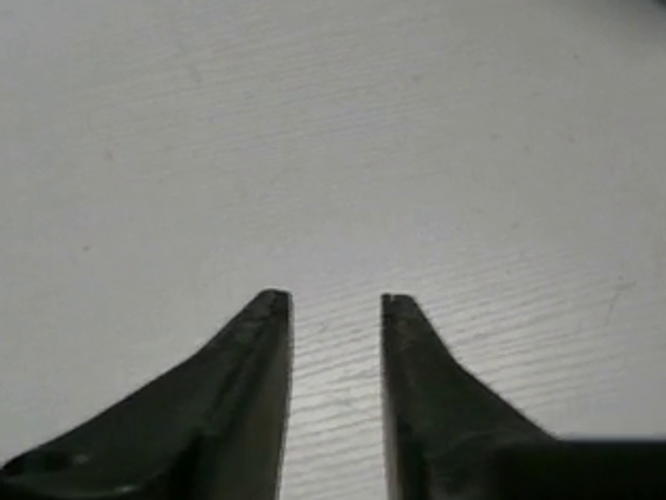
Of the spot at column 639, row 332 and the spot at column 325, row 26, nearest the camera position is the spot at column 639, row 332.
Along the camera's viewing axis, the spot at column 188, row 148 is 44 centimetres out.
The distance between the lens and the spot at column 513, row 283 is 40 centimetres.
